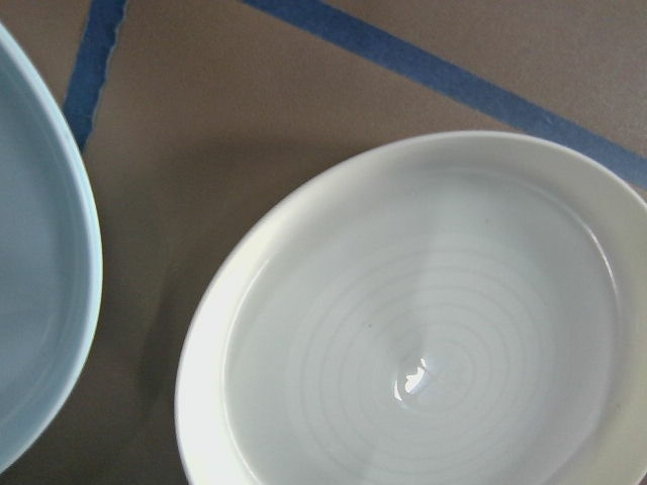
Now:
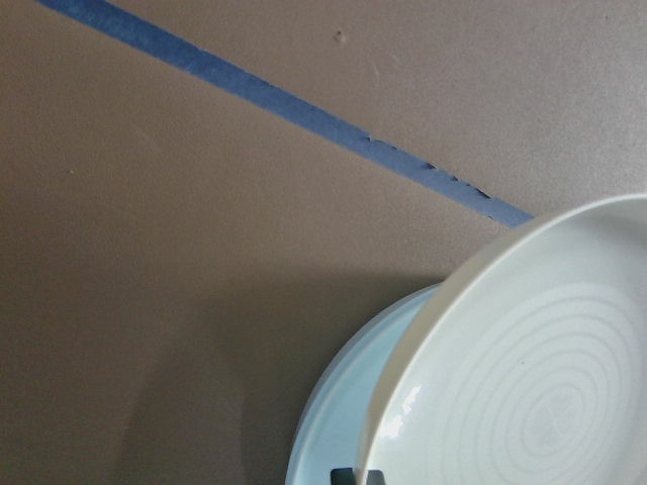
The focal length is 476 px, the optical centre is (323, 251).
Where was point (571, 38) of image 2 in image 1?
out of view
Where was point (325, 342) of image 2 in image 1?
out of view
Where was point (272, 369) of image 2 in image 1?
out of view
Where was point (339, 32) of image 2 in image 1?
out of view
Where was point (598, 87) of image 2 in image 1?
out of view
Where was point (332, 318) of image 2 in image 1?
out of view
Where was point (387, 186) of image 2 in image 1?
out of view
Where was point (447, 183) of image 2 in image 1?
out of view
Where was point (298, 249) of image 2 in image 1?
out of view
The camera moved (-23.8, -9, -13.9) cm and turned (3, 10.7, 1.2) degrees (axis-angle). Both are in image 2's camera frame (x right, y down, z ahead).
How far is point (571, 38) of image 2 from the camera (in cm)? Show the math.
In image 1: out of view, so can't triangulate
Depth by eye ~ 22.6 cm
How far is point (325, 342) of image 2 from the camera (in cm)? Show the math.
In image 1: out of view, so can't triangulate
Depth by eye ~ 20.9 cm
